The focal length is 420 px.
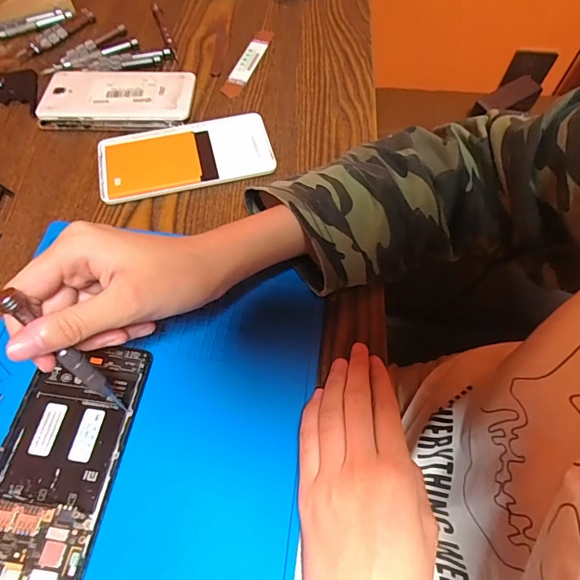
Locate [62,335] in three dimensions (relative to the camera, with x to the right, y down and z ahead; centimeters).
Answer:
(-11.0, 2.2, 20.2)

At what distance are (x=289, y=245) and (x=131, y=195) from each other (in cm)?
16.9

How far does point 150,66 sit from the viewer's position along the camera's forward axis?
0.446 meters

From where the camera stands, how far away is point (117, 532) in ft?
0.771

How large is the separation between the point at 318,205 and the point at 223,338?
11.3 centimetres

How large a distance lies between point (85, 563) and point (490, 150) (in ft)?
1.210

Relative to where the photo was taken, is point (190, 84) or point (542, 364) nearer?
point (542, 364)

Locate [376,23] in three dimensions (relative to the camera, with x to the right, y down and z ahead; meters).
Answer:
(0.152, -0.466, 0.730)

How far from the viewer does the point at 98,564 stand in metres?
0.228

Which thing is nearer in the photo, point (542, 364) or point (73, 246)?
point (73, 246)

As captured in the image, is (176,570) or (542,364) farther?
(542,364)

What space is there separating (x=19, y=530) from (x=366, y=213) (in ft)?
0.920

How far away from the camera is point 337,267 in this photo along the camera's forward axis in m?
0.279

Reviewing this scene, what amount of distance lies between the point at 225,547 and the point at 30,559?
0.104 metres

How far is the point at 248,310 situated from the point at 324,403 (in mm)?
89

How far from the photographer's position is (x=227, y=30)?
1.605ft

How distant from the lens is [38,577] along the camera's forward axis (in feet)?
0.723

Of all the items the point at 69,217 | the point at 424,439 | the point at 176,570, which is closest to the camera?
the point at 176,570

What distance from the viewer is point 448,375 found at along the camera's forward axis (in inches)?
19.66

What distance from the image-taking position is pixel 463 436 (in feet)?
1.353

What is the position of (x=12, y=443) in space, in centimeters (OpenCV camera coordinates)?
(-17.0, 9.4, 25.7)

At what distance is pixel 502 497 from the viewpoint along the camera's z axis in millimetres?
346

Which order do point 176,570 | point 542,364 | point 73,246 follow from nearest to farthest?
1. point 73,246
2. point 176,570
3. point 542,364
